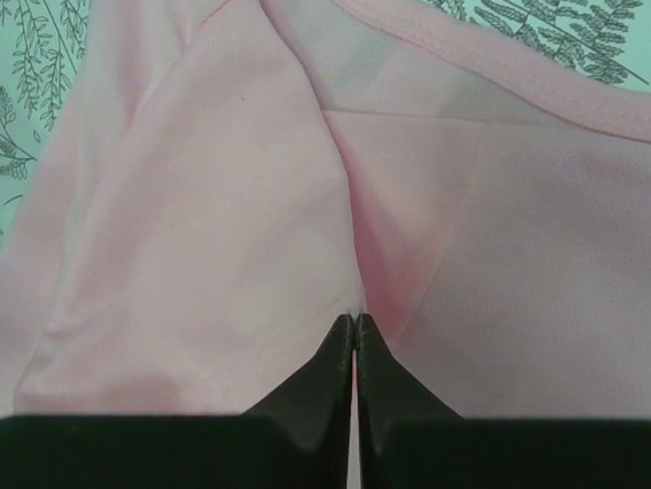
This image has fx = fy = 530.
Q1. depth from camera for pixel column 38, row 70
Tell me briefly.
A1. Depth: 23.7 centimetres.

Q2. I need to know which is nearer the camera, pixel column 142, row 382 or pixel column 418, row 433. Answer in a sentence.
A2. Pixel column 418, row 433 is closest.

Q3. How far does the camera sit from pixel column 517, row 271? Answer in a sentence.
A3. It's roughly 16.0 centimetres from the lens.

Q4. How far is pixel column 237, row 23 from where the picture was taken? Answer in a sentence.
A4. It's about 19.0 centimetres away.

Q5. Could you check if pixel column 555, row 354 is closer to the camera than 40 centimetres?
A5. yes

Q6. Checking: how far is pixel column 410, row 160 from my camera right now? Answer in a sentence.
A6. The camera is 17.3 centimetres from pixel column 410, row 160.

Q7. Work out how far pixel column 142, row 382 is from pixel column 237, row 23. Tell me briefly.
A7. Approximately 13.9 centimetres.

